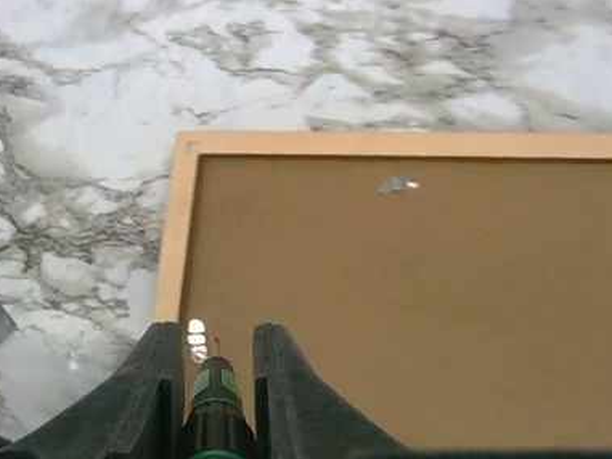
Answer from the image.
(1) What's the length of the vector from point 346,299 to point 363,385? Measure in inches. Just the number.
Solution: 1.8
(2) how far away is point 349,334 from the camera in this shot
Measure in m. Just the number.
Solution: 0.336
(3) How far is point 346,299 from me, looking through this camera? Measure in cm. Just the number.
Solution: 34.1
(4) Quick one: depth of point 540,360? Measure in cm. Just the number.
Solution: 32.3
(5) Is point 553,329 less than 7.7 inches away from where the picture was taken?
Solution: no
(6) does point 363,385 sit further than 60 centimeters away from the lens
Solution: no
